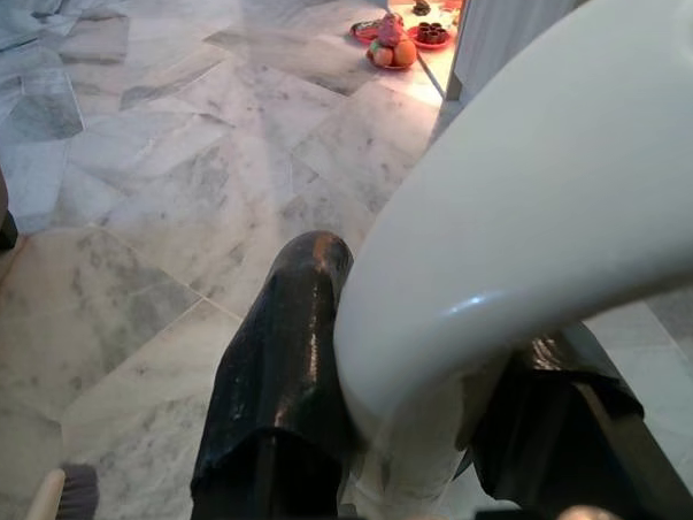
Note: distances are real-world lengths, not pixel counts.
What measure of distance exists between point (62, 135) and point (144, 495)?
987 millimetres

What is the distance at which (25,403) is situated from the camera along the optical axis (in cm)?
81.0

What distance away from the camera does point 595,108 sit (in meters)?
0.07

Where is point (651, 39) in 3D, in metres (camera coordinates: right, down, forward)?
(0.042, -0.030, 0.065)

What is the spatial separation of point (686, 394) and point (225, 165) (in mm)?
1100

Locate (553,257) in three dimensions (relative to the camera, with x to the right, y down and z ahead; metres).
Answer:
(0.029, 0.000, 0.067)

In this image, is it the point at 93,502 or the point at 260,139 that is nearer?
the point at 93,502

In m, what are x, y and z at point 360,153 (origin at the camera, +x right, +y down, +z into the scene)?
(0.036, -0.282, 1.231)

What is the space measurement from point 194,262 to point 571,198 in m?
0.99

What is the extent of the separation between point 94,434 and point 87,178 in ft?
2.13

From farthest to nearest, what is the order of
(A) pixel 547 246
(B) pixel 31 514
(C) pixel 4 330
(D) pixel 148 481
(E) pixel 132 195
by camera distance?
(E) pixel 132 195, (C) pixel 4 330, (D) pixel 148 481, (B) pixel 31 514, (A) pixel 547 246

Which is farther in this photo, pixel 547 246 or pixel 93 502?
pixel 93 502

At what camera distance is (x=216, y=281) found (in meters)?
0.96

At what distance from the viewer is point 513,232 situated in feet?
0.23

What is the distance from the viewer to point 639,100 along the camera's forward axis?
6.3cm

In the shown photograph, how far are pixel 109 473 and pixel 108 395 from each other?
13.7 cm

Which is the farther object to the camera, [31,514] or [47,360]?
[47,360]

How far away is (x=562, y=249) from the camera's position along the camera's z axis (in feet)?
0.22

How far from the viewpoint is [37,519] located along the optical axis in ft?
1.98

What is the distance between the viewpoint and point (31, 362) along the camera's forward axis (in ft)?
2.78

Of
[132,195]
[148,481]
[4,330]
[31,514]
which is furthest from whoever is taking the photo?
[132,195]

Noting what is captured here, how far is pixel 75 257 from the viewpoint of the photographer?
98.7cm

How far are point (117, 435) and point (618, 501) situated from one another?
2.831 ft
